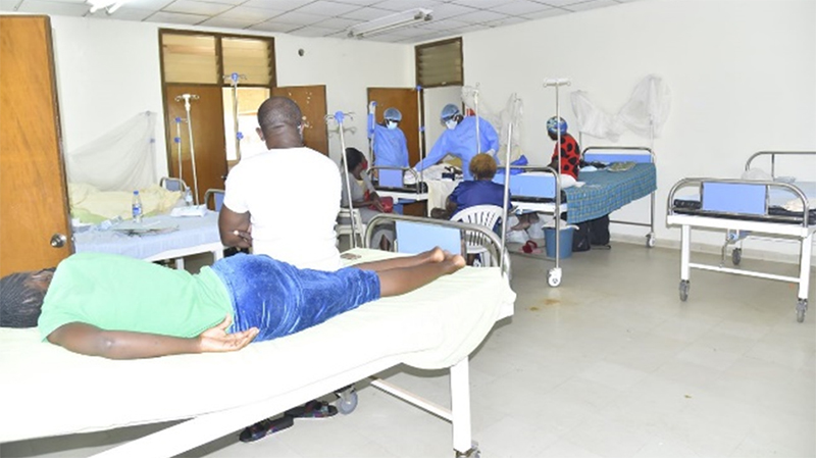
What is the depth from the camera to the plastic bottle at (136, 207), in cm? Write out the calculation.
Opposite edges: (136, 190), (137, 221)
Actual span parallel to the image plane ≈ 21.2 cm
Apparent span = √((137 − 136)² + (221 − 190)²) = 31 px
Focal length ≈ 600 px
Distance = focal length × actual span / apparent span = 600 × 21.2 / 31 = 410.3 cm
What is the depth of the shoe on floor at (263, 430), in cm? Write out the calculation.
Opposite edges: (238, 439), (293, 417)
Actual span parallel to the image plane ≈ 25.4 cm
Apparent span = √((293 − 238)² + (439 − 417)²) = 59 px
Distance = focal length × actual span / apparent span = 600 × 25.4 / 59 = 258.3 cm
